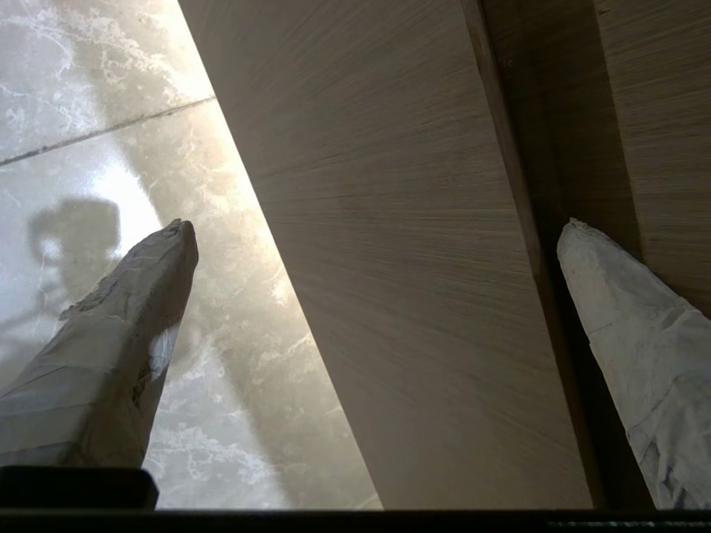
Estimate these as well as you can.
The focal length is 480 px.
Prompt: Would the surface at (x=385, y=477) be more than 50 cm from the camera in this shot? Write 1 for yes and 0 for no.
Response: 0

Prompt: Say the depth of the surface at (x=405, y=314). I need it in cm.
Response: The surface at (x=405, y=314) sits about 21.2 cm away.

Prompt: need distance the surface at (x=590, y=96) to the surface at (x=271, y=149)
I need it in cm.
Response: 19.0 cm or so.

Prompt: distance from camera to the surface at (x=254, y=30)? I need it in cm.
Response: Maybe 22.9 cm.

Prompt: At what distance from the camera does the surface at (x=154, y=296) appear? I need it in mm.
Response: Depth: 89 mm.

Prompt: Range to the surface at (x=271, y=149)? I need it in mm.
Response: Its depth is about 270 mm.

